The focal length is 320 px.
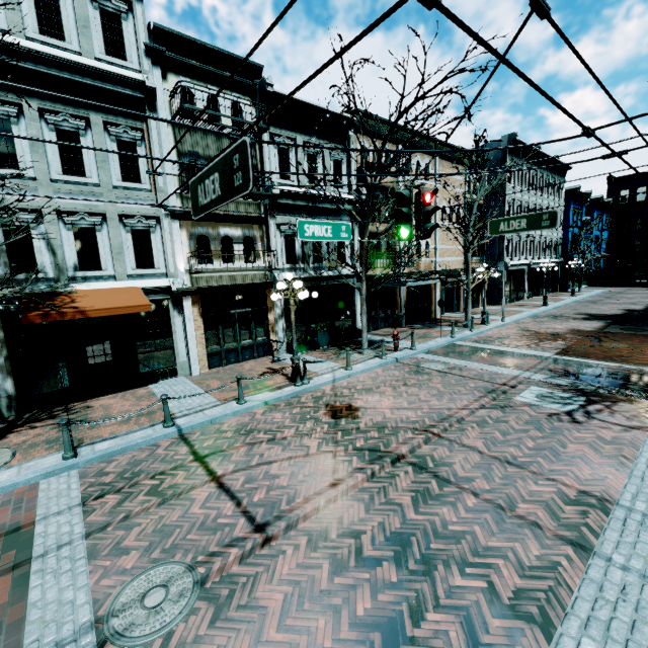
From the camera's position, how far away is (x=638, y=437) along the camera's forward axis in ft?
22.2

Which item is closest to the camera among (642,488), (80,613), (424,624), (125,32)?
(424,624)

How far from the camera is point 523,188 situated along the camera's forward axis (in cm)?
2869

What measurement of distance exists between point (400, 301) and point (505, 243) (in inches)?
530

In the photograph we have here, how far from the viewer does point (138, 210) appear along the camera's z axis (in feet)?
36.6

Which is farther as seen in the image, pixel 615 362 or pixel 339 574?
pixel 615 362

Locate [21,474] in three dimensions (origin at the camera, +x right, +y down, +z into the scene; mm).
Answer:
(-6038, 3004, 6473)

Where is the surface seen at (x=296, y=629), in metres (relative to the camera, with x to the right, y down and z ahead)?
(-0.30, 3.29, 3.49)

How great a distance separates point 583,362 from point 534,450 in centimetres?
747

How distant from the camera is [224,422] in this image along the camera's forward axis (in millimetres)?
8609

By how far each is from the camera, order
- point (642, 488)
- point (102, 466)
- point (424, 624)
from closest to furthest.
point (424, 624) < point (642, 488) < point (102, 466)

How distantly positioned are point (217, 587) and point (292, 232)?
1344 centimetres

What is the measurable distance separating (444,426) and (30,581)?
25.0ft

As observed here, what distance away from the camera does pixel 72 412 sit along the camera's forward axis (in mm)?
9602

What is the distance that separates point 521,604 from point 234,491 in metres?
4.40

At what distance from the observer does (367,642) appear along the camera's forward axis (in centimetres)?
333

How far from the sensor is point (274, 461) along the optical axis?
21.9 ft

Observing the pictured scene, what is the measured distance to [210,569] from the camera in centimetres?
427

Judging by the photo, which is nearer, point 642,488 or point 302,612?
point 302,612

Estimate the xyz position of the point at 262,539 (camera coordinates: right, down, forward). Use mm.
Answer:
(-891, 3128, 4711)

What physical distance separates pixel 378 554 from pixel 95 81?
14.4 m

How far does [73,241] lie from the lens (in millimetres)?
10258

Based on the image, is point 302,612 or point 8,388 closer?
point 302,612
